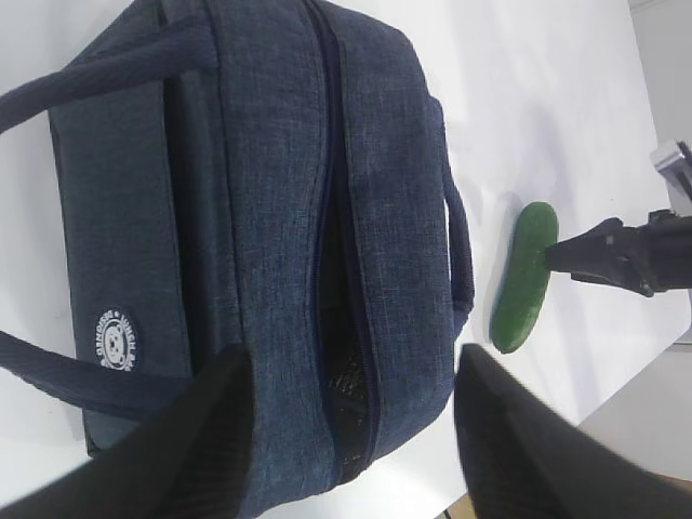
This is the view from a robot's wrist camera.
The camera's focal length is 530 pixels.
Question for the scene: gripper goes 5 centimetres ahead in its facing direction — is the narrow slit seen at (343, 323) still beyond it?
Yes.
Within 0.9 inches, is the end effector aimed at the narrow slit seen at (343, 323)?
No.
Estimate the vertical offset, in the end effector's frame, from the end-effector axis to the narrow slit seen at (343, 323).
4.3 centimetres down.
